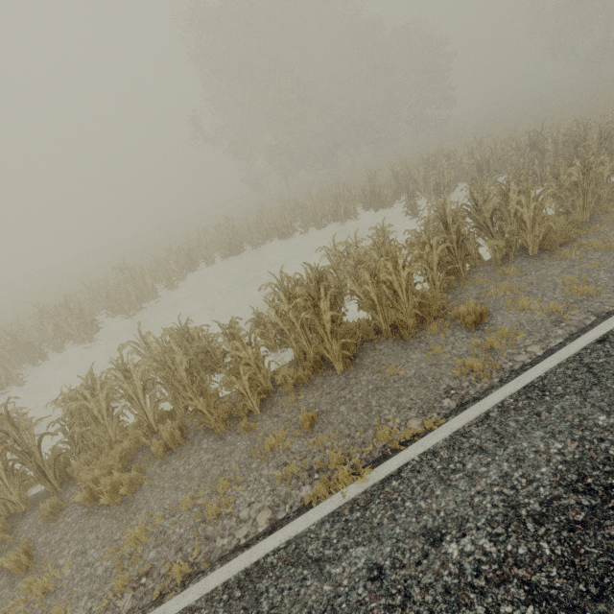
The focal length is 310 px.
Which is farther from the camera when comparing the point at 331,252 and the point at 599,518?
the point at 331,252

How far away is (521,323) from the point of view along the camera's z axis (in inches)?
215

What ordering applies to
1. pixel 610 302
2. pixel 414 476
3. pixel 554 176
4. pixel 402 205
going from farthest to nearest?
pixel 402 205, pixel 554 176, pixel 610 302, pixel 414 476

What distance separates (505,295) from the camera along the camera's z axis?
630 centimetres

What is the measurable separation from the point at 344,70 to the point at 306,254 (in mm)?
27320

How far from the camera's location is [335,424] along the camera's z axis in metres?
4.81

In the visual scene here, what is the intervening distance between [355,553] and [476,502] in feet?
4.36

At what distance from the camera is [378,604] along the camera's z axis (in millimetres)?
2682

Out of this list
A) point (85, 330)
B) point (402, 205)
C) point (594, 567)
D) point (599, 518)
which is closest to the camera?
point (594, 567)

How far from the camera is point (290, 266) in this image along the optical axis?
15055 millimetres

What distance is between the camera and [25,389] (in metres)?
11.1

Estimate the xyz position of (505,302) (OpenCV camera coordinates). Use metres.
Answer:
(3.94, -0.09, 6.11)

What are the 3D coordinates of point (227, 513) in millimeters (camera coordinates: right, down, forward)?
(-1053, 2752, 4086)

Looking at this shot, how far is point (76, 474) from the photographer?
5410 mm

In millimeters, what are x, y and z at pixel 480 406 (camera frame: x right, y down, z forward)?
(2322, 1332, 4117)

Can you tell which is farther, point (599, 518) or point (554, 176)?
point (554, 176)

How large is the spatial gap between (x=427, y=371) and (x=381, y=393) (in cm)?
88

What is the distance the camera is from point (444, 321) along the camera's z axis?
6188 millimetres

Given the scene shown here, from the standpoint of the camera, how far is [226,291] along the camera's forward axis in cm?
1478

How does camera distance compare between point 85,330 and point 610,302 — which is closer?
point 610,302

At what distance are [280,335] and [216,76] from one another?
26.9m
